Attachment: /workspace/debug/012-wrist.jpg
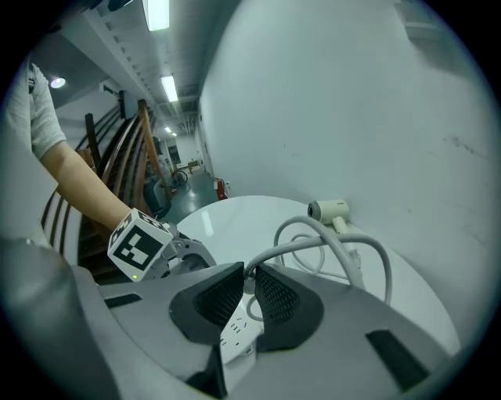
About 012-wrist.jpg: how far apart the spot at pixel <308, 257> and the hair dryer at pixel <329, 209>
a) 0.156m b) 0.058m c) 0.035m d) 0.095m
a)
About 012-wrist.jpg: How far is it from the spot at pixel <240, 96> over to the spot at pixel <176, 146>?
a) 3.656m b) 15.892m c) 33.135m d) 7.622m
a)
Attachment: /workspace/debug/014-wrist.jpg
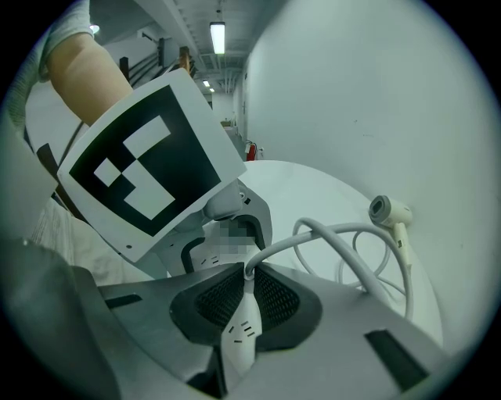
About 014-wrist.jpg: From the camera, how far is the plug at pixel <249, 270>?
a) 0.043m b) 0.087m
b)
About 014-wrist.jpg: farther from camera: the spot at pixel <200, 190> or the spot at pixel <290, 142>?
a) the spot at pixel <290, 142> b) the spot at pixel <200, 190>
a)
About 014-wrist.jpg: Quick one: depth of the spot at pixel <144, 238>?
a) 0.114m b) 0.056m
b)
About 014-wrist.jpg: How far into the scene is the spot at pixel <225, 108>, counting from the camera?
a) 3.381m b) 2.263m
a)
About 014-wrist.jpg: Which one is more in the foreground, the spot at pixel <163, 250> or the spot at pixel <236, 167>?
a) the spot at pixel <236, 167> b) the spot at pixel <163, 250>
a)
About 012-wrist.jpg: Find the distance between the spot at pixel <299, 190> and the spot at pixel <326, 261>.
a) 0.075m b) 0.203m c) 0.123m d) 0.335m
d)
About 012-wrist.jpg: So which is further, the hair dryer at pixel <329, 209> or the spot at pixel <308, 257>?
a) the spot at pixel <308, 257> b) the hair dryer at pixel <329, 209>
b)
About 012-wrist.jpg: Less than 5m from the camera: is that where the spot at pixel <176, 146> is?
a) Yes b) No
a)
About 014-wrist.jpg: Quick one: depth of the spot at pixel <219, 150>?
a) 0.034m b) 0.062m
b)
